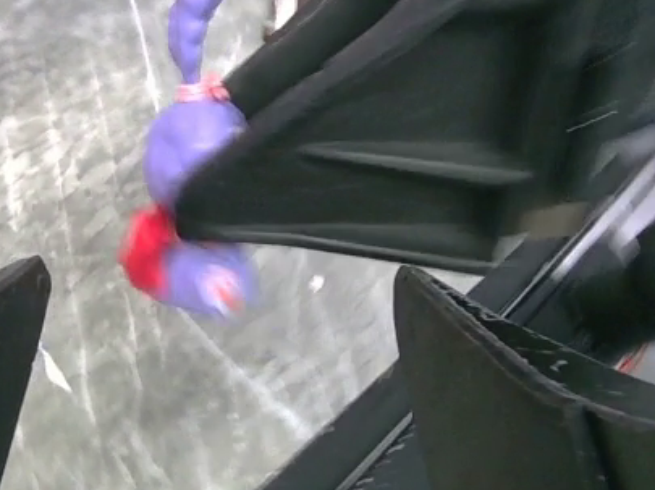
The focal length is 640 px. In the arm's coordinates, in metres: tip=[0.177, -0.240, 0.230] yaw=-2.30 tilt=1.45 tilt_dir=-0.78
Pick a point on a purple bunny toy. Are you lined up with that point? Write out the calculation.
Purple bunny toy: pixel (207, 278)
Where the gripper would land, going straight down: (206, 288)
Error right in the image: about -0.001 m
Error up in the image: about 0.002 m
Image right, in the arm's axes = (cos(yaw), sin(yaw)) = (cos(-2.30), sin(-2.30)) = (-0.666, -0.746)
Image up, in the arm's axes = (-sin(yaw), cos(yaw)) = (0.746, -0.666)
Move = error right * image right + error up * image up = -0.001 * (-0.666, -0.746) + 0.002 * (0.746, -0.666) = (0.002, -0.001) m
Target = tip + move = (0.177, -0.240) + (0.002, -0.001) = (0.179, -0.241) m
Length of the move = sqrt(0.002^2 + (-0.001)^2) = 0.002 m
Lined up (within 0.02 m)? 0.002 < 0.02, so yes
